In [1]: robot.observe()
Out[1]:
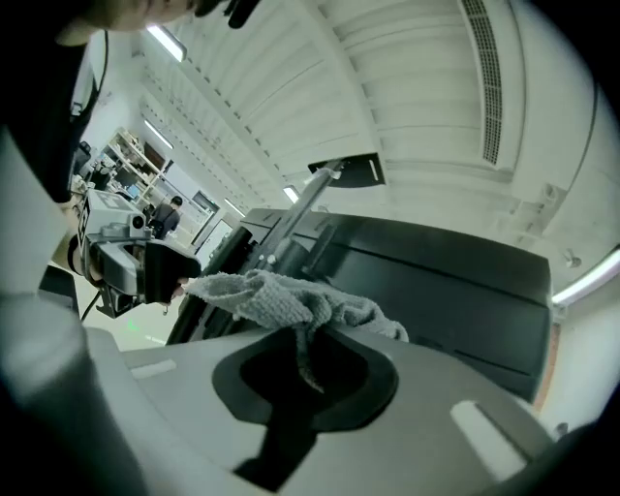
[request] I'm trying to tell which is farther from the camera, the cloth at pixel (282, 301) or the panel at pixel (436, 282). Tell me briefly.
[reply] I'd go with the panel.
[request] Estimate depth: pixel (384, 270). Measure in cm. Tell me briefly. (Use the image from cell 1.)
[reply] Its depth is about 25 centimetres.
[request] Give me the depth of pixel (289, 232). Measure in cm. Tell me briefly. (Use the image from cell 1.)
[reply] Estimated at 30 centimetres.
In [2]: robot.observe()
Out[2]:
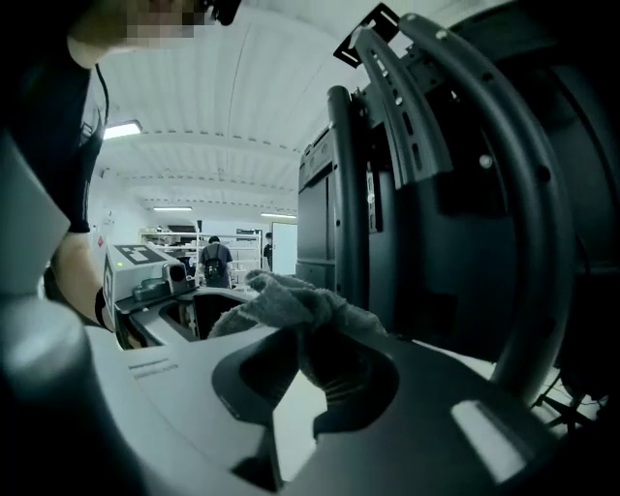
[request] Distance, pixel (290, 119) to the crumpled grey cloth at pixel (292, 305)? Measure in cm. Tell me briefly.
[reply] About 231 centimetres apart.
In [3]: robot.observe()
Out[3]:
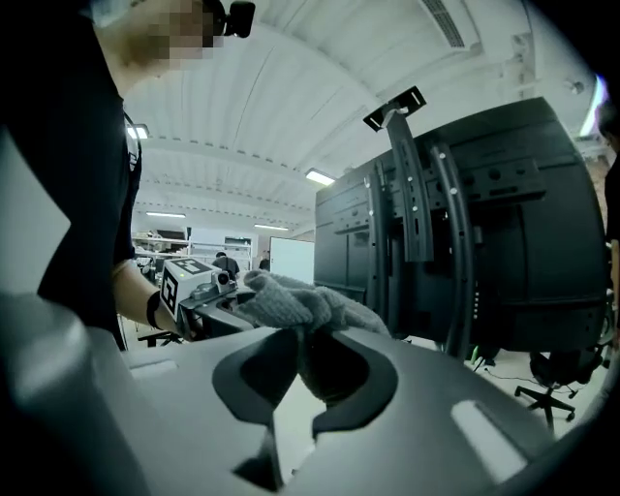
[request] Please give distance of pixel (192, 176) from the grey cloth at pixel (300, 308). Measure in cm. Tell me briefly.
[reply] approx 366 centimetres
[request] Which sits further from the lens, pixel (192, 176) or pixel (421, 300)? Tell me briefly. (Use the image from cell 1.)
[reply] That would be pixel (192, 176).
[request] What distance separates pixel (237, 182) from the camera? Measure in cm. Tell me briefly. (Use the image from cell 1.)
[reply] About 333 centimetres from the camera.
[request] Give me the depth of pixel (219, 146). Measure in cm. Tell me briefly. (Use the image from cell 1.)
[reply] Around 248 centimetres.
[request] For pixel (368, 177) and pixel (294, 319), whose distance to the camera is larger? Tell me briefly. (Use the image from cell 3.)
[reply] Pixel (368, 177) lies farther out.
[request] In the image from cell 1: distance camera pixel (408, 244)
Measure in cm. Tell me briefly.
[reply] It's about 27 centimetres away.
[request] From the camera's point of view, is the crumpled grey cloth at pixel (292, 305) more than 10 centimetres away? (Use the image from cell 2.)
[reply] nope
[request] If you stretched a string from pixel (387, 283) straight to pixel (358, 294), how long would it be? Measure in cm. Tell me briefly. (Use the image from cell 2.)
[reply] Estimated: 9 centimetres.
